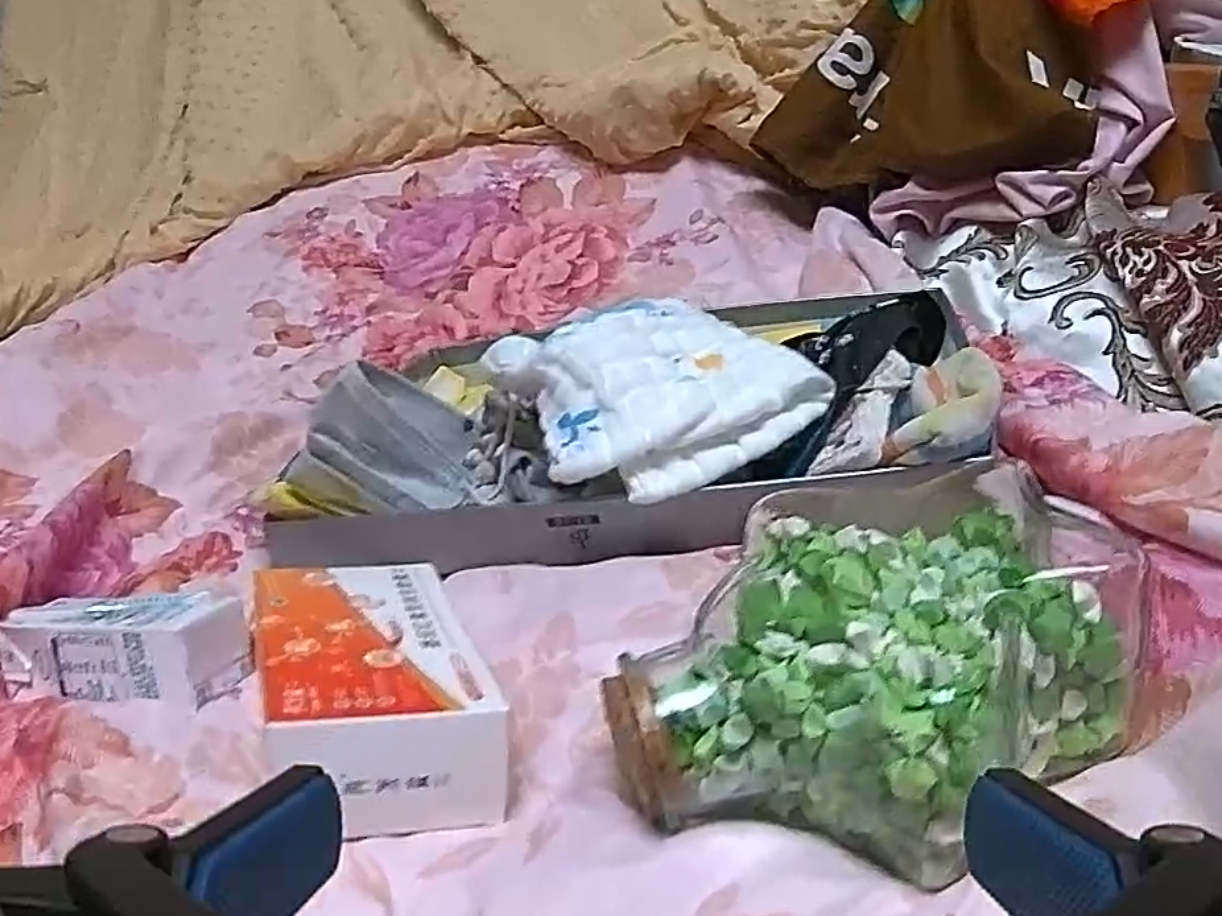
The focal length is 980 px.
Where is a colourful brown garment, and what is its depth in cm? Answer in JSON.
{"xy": [967, 66], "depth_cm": 65.3}
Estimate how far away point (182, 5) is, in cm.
96.0
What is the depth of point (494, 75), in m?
0.915
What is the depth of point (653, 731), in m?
0.275
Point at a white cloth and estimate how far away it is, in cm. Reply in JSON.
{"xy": [659, 393], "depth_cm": 41.5}
